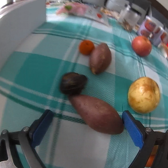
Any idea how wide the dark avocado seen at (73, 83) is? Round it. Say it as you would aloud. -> Three centimetres
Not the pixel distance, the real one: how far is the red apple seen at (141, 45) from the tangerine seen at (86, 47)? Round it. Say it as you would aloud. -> Seventeen centimetres
